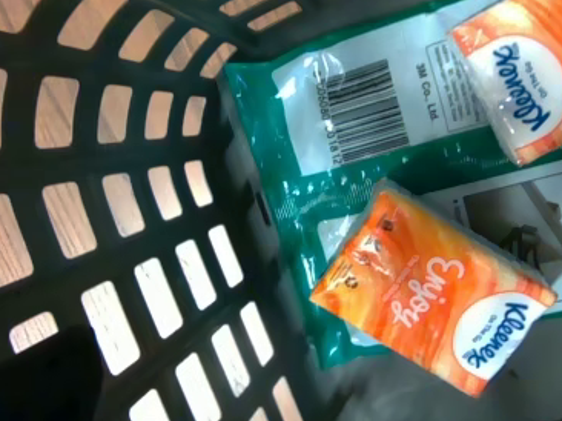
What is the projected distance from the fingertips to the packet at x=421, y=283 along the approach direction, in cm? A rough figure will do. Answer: Estimated 7 cm.
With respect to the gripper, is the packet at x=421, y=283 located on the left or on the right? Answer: Right, as far as I can tell.
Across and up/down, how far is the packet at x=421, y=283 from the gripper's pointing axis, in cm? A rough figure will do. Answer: Shift 3 cm right and 4 cm down.
